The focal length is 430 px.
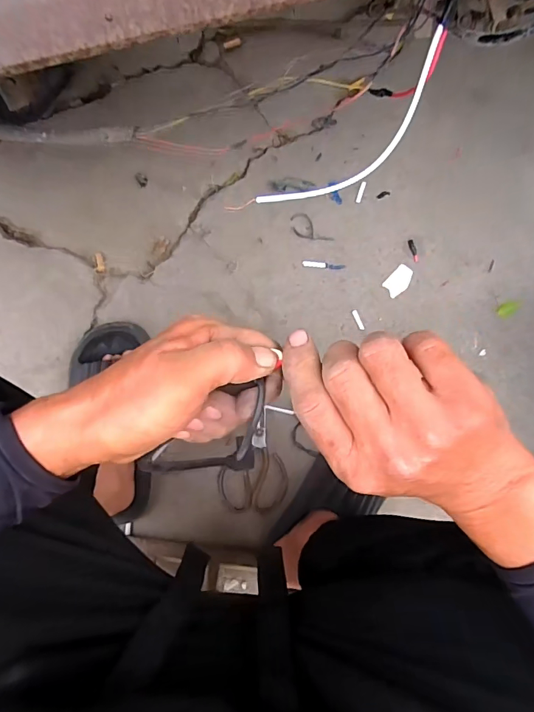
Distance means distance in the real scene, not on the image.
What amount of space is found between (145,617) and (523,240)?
2.707 feet

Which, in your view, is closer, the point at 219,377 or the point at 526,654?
the point at 219,377

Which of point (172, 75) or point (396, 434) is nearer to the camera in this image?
point (396, 434)

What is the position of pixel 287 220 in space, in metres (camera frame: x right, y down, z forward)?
(0.034, -0.224, 0.720)

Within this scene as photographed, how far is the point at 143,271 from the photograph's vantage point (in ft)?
2.303

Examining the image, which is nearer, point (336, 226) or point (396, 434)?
point (396, 434)

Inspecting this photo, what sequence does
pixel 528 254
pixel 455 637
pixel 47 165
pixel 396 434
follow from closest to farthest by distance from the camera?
pixel 396 434 → pixel 455 637 → pixel 47 165 → pixel 528 254

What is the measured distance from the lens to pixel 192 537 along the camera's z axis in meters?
0.690

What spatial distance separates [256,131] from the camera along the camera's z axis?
28.99 inches

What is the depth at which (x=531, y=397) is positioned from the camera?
0.771 metres

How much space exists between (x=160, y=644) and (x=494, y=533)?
11.24 inches

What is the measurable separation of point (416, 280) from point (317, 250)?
18.1 cm

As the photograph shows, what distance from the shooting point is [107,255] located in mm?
693

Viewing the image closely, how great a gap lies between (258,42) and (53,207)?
442mm

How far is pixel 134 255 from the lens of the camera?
0.706m

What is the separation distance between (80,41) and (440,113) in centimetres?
72.5

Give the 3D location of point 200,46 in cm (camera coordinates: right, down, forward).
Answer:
(-10.8, -50.4, 70.7)

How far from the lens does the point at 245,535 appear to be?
694mm

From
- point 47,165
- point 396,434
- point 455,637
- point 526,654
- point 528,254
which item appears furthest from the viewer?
point 528,254

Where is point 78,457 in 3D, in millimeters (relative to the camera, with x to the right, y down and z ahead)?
(-96, 52, 222)

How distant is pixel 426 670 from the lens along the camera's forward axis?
13.88 inches

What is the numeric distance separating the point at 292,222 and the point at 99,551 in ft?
1.837

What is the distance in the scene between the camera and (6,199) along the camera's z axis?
67.9cm
